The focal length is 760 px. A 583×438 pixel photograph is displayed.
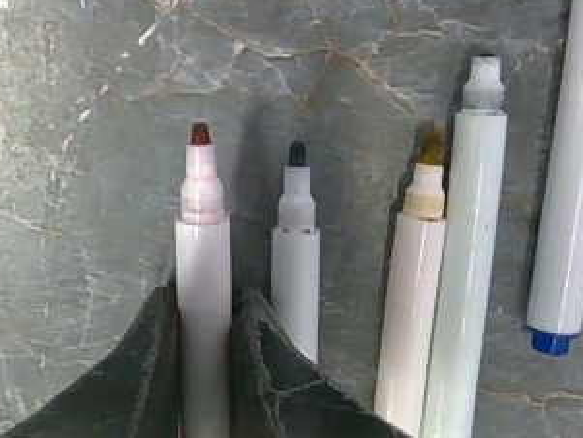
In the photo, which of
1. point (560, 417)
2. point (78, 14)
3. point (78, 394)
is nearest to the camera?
point (78, 394)

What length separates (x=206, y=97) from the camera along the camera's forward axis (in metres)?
0.14

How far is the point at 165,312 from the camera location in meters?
0.12

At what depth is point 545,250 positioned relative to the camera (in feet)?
0.48

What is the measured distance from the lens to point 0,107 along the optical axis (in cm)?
14.0

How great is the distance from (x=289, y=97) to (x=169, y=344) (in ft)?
0.18

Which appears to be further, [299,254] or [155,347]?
[299,254]

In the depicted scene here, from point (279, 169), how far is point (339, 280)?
2.5 cm

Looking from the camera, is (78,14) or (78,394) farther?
(78,14)

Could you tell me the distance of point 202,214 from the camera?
0.13 m

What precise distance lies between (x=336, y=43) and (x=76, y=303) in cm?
7.2

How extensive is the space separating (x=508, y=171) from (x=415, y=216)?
2.1 cm

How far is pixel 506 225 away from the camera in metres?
0.15

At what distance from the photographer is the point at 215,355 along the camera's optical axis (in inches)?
5.18

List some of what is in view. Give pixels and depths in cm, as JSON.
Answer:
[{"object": "black-tipped pen", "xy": [295, 274], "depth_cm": 14.3}, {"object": "red-tipped pen", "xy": [202, 225], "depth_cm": 12.6}]

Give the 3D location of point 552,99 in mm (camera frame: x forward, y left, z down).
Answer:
(145, -48, -22)

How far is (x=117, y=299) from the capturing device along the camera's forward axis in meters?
0.15

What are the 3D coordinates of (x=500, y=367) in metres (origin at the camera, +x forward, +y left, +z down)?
(0.158, -0.042, 0.030)
